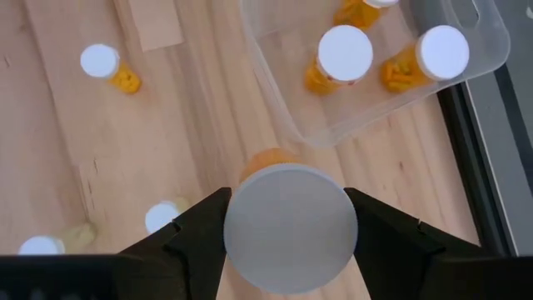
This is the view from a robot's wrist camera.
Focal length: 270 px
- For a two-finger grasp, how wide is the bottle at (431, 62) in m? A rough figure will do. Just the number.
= 0.04
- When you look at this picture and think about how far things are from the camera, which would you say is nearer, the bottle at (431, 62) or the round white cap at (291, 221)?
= round white cap
